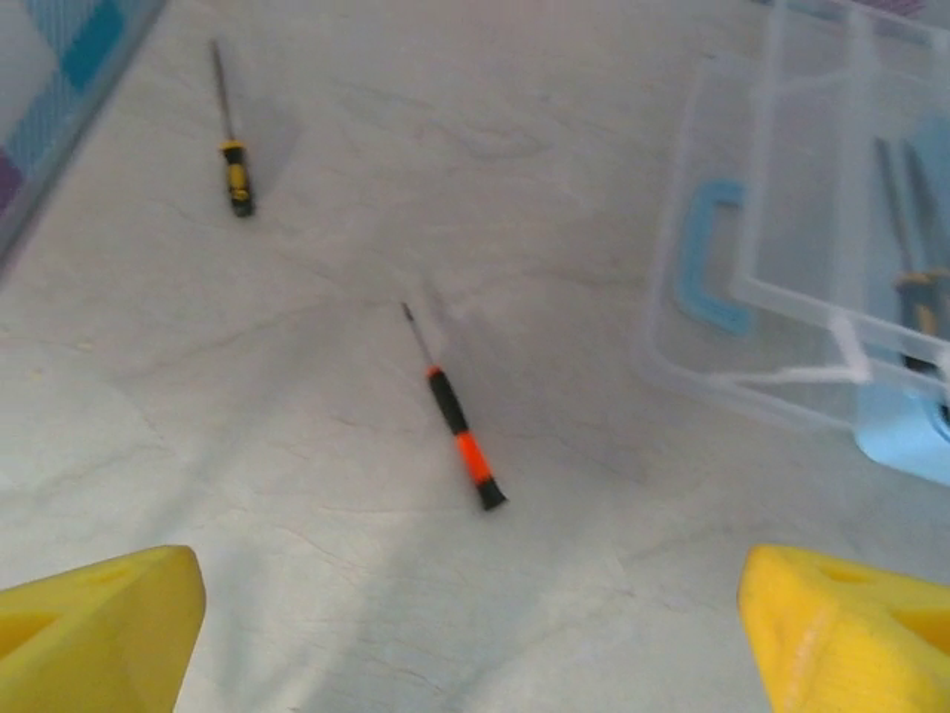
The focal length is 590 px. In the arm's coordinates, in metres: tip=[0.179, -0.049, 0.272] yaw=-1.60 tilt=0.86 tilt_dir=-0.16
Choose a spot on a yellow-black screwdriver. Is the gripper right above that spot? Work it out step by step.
Yellow-black screwdriver: at (233, 167)
Going straight down, the gripper lands at: (401, 596)
Offset right in the picture ≈ -0.126 m
Offset up in the picture ≈ 0.275 m
Picture right, in the arm's axes = (cos(yaw), sin(yaw)) = (cos(-1.60), sin(-1.60)) = (-0.029, -1.000)
Picture up, in the arm's axes = (-sin(yaw), cos(yaw)) = (1.000, -0.029)
Move = offset right × picture right + offset up × picture up = -0.126 × (-0.029, -1.000) + 0.275 × (1.000, -0.029) = (0.279, 0.118) m
Target = tip + move = (0.179, -0.049) + (0.279, 0.118) = (0.458, 0.069) m
Distance to move = √(0.279² + 0.118²) = 0.303 m
Lined up (within 0.02 m)? 0.303 ≥ 0.02, so no
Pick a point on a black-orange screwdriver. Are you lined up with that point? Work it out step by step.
Black-orange screwdriver: at (462, 444)
Going straight down, the gripper lands at: (401, 596)
Offset right in the picture ≈ 0.034 m
Offset up in the picture ≈ 0.086 m
Picture right, in the arm's axes = (cos(yaw), sin(yaw)) = (cos(-1.60), sin(-1.60)) = (-0.029, -1.000)
Picture up, in the arm's axes = (-sin(yaw), cos(yaw)) = (1.000, -0.029)
Move = offset right × picture right + offset up × picture up = 0.034 × (-0.029, -1.000) + 0.086 × (1.000, -0.029) = (0.085, -0.036) m
Target = tip + move = (0.179, -0.049) + (0.085, -0.036) = (0.264, -0.085) m
Distance to move = √(0.085² + (-0.036)²) = 0.092 m
Lined up (within 0.02 m)? 0.092 ≥ 0.02, so no
